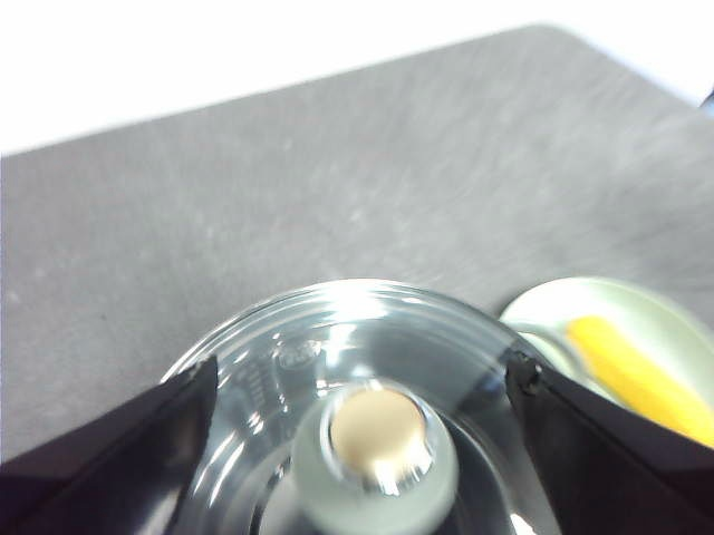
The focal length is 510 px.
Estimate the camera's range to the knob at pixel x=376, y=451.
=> 19.7 cm.
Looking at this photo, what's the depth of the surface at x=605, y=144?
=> 67.2 cm.
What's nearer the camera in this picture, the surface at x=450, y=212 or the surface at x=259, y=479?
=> The surface at x=259, y=479.
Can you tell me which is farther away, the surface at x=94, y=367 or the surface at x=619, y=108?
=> The surface at x=619, y=108.
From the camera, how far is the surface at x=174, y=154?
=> 61.8 cm.
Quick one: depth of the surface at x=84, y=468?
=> 7.9 cm.
